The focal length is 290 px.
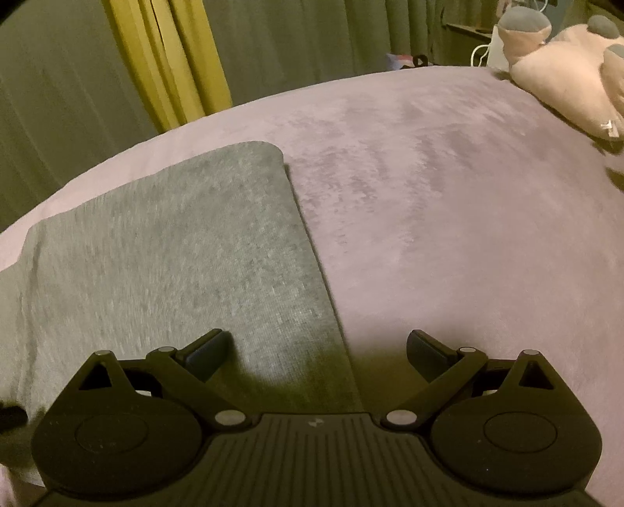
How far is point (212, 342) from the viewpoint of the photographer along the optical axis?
0.12 metres

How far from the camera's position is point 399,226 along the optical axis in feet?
0.69

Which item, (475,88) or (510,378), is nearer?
(510,378)

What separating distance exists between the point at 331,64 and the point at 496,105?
2.371 feet

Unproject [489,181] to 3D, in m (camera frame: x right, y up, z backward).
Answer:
(0.160, 0.082, -0.232)

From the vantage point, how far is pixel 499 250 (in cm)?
19.1

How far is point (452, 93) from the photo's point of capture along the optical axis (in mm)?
345

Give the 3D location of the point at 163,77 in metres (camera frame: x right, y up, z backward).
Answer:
(-0.476, 0.583, -0.647)

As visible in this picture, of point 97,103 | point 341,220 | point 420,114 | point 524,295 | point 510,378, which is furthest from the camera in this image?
point 97,103

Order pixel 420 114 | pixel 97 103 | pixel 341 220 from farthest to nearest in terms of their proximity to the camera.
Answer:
pixel 97 103 → pixel 420 114 → pixel 341 220

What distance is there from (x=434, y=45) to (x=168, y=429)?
4.655 ft

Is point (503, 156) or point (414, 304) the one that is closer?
point (414, 304)

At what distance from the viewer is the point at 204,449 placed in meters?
0.05

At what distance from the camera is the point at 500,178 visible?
9.23 inches

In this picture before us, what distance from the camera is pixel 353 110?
325mm

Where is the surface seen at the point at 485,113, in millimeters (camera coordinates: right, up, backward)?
(226, 212, -309)

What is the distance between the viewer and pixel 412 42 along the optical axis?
0.90 metres

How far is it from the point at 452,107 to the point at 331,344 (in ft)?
1.14

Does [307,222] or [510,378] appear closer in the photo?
[510,378]

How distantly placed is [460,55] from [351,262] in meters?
1.22

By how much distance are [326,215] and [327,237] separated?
0.02 meters

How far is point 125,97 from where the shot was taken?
2.087 ft

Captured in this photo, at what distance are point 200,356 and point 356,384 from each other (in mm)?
87
